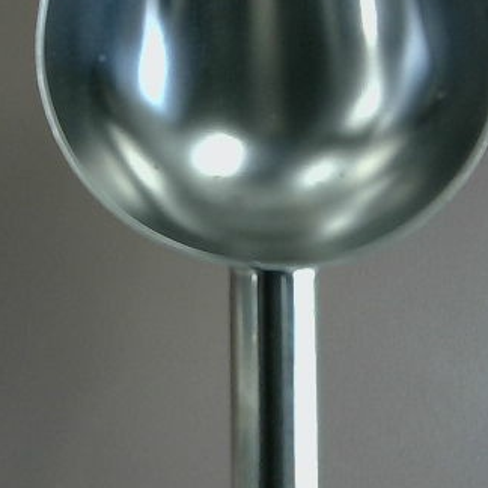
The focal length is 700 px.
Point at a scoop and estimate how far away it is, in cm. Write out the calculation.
Location: (270, 36)
Edge pixels: (82, 179), (463, 179)
Span in the image = 463 − 82 = 381 px
Physical span ≈ 7.3 cm
Distance from the camera = focal length × physical span ÷ span in the image = 700 × 7.3 ÷ 381 = 13.4 cm
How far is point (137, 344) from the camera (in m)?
0.381
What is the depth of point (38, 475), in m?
0.375
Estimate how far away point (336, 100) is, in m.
0.133
